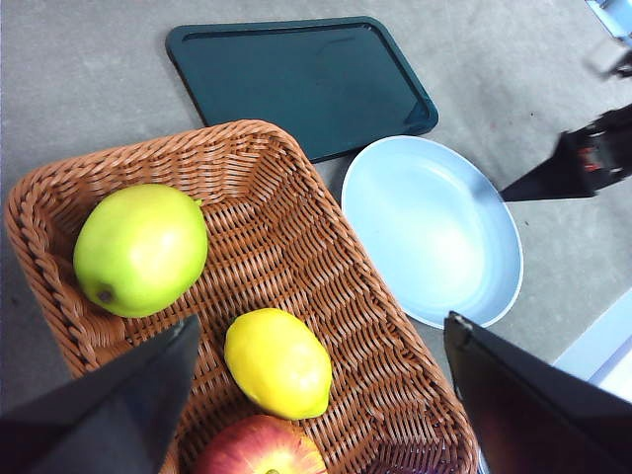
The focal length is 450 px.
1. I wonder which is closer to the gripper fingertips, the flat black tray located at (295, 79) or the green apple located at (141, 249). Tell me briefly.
My pick is the green apple.
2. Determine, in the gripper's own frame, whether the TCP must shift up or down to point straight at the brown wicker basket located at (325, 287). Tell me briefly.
You'd move down.
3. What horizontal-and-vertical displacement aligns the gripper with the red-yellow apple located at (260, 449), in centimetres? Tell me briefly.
Adjust 3.5 cm to the left and 12.5 cm down.
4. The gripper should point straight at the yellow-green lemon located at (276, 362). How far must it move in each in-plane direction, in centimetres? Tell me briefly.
2.8 cm to the left and 9.1 cm down.
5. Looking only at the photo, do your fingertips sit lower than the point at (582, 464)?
No.
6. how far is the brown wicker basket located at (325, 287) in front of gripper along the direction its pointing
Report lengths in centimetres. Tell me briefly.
Approx. 19.4 cm.
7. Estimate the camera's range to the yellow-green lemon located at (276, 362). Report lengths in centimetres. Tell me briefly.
Maybe 26.6 cm.
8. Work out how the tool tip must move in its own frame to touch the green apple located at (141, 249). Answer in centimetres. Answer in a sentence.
You'd move 10.1 cm to the left, 2.2 cm down and 11.7 cm forward.
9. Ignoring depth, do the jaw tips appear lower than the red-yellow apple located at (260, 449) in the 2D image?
No.
